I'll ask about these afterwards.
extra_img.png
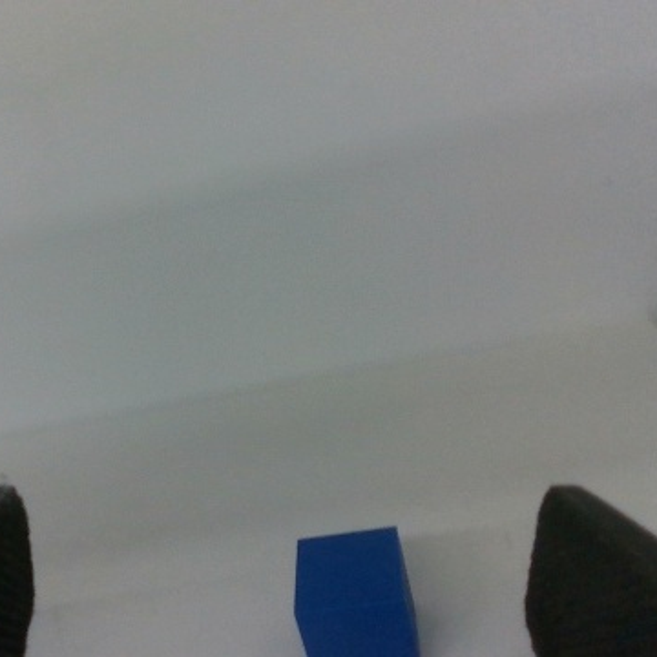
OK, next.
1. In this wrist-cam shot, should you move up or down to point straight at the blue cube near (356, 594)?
down
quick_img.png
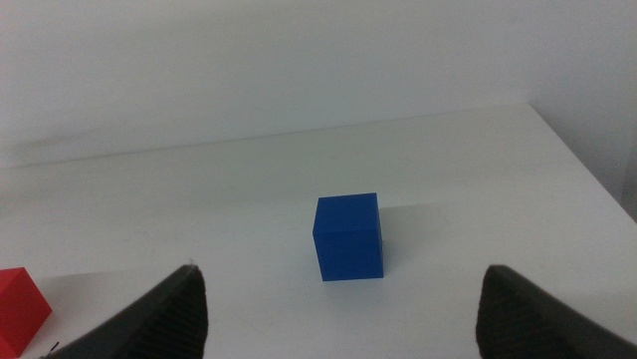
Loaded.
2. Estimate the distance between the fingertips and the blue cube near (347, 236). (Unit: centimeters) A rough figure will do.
22 cm
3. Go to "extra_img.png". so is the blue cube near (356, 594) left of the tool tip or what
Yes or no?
no
